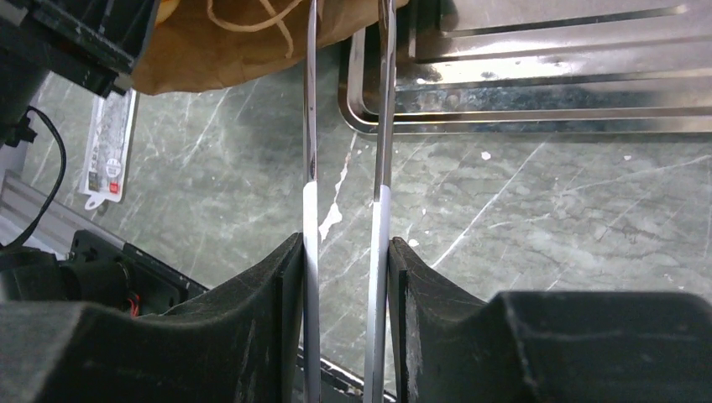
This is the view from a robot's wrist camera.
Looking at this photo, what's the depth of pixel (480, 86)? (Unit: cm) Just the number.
29.8
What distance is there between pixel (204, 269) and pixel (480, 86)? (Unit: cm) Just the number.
33.9
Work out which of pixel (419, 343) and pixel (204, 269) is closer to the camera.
pixel (419, 343)
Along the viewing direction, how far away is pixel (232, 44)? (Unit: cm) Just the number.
26.9
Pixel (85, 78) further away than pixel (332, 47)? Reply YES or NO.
NO.
